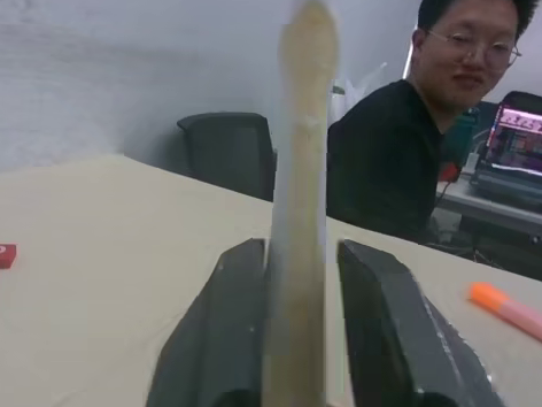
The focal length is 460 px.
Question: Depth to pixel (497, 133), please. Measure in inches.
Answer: 47.7 inches

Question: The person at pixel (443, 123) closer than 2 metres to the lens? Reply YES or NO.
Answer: YES

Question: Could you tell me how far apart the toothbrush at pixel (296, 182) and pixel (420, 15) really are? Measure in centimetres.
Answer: 88.1 centimetres

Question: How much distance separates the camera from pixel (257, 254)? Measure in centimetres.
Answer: 8.6 centimetres

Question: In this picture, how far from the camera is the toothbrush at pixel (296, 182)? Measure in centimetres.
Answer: 10.3 centimetres

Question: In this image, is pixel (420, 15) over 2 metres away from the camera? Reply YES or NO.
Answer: NO

